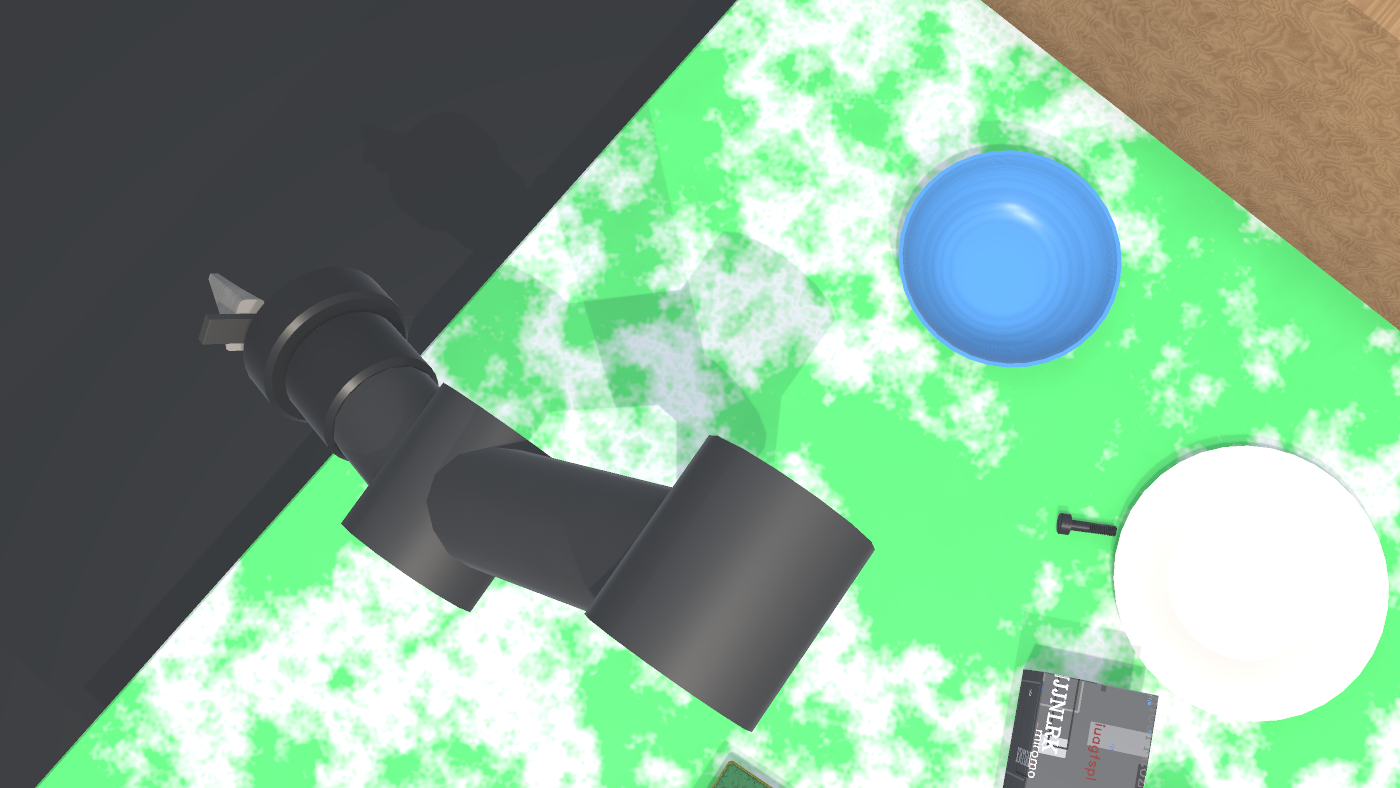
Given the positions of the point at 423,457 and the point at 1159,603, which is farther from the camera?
the point at 1159,603

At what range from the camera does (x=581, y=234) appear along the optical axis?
45.78 inches

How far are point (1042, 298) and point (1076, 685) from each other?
0.938 ft

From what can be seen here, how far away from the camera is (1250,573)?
111.7cm

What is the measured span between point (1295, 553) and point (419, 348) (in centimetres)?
112.0

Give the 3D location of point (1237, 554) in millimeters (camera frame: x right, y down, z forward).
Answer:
(385, 115, 1119)

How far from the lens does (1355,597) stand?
110.7 cm

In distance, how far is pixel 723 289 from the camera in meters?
1.156

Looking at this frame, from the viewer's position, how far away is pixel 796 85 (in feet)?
3.867

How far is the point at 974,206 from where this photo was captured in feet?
3.785

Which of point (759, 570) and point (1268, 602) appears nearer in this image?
point (759, 570)

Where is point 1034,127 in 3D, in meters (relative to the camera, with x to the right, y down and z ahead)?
(0.251, -0.200, 1.172)

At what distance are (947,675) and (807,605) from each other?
0.575 m

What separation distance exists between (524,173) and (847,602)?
3.224 feet

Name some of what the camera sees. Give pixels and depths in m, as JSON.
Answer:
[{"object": "bolt", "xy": [1082, 526], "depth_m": 1.116}]

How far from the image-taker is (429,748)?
3.635ft

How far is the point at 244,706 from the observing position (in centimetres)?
111.3

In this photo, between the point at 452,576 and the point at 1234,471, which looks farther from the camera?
the point at 1234,471
